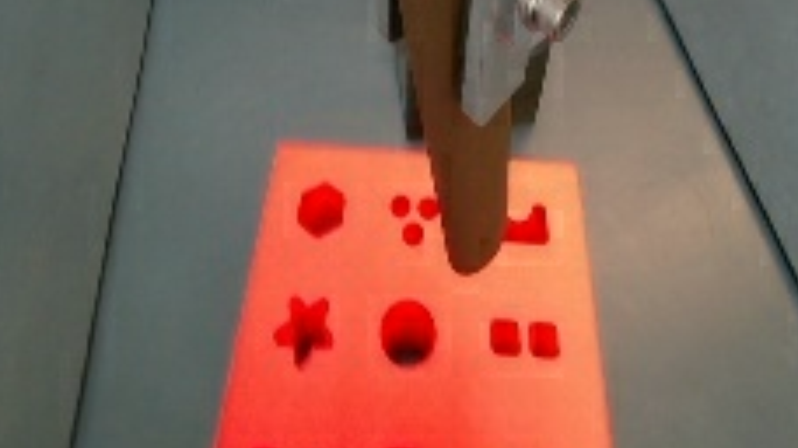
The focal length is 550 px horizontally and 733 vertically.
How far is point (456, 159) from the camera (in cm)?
17.0
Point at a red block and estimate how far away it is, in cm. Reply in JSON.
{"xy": [397, 425], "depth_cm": 32.3}
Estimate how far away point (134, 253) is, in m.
0.43
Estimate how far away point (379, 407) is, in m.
0.33
